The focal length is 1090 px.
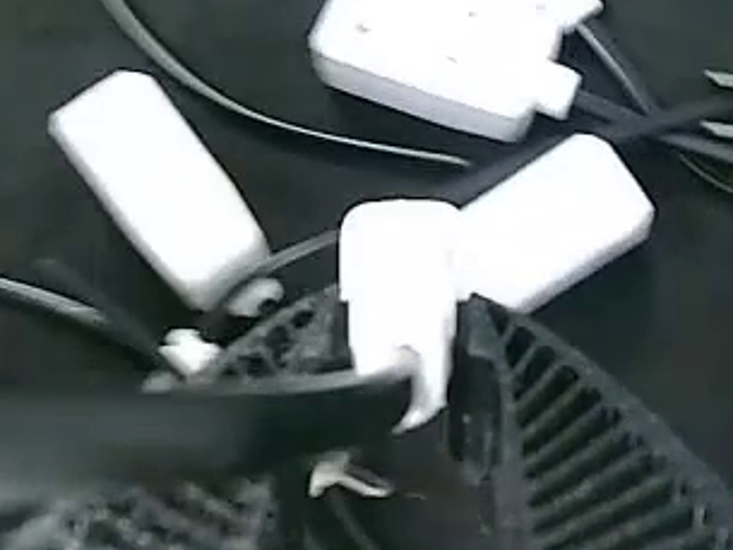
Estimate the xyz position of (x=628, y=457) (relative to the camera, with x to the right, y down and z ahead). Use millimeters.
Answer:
(24, 17, 102)

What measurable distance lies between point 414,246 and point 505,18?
119 mm

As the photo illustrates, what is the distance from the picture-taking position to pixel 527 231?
0.713 feet

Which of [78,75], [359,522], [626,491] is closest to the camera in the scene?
[626,491]

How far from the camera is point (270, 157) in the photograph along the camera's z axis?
0.254m

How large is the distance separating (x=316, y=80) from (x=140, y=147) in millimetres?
49

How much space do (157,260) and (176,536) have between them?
136mm

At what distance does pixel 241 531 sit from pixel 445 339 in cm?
4.1

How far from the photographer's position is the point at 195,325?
24.2cm

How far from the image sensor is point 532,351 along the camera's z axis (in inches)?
4.70

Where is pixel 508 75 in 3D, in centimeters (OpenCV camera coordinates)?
(3.1, -4.3, 23.2)

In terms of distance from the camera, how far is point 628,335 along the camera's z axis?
236mm

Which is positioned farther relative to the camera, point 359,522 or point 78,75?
point 78,75

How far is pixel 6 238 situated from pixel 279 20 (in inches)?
3.15

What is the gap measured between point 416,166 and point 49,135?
86mm

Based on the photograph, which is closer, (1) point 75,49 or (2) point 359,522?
(2) point 359,522

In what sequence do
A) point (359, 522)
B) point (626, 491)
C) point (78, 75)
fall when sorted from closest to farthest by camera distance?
1. point (626, 491)
2. point (359, 522)
3. point (78, 75)

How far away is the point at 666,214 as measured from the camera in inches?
9.48

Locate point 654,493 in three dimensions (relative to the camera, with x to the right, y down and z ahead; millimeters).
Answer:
(26, 19, 97)

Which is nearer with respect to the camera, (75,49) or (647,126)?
(647,126)

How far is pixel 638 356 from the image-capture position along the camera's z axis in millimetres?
235

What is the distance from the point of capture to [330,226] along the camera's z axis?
24.8 cm

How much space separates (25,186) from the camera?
0.258 metres
